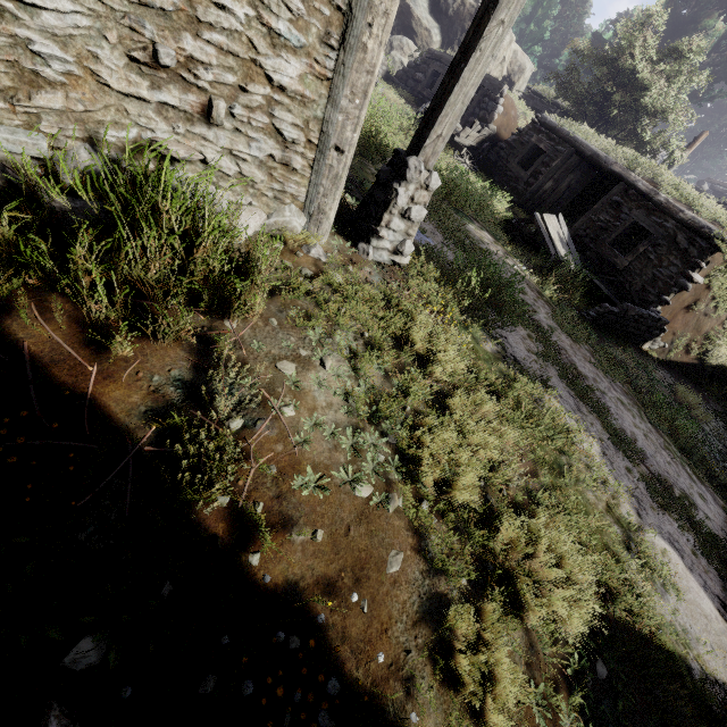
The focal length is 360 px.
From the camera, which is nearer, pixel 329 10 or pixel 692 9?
pixel 329 10

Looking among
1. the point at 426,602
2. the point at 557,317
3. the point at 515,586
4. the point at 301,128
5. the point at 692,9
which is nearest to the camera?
the point at 426,602

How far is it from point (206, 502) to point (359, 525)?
975 millimetres

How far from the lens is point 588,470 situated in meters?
4.17

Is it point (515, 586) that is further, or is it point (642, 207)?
point (642, 207)

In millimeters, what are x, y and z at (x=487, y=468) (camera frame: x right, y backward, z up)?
(1119, -3271, -946)

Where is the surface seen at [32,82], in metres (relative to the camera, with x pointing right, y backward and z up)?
(-2.19, -2.41, 1.86)

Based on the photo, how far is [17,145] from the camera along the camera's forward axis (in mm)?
2490

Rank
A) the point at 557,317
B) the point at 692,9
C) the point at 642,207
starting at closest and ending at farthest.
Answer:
the point at 557,317
the point at 642,207
the point at 692,9

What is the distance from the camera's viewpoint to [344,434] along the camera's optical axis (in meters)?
2.84

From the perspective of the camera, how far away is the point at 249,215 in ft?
12.3

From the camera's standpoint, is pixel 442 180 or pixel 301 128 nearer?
pixel 301 128

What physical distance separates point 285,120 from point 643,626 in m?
5.53

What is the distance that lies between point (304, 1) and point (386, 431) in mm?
3461

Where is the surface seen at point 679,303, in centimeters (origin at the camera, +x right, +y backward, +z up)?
(860, -988, 162)

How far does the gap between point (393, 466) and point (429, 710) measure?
4.61ft

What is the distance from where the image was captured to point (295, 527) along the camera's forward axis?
222cm

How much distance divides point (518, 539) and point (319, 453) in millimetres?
1698

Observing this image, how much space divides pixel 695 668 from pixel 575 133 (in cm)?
1536

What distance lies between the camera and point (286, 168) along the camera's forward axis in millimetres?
3670

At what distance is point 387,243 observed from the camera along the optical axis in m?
4.88

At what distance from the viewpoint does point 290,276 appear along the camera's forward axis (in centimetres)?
373

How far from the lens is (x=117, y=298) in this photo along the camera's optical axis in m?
2.65
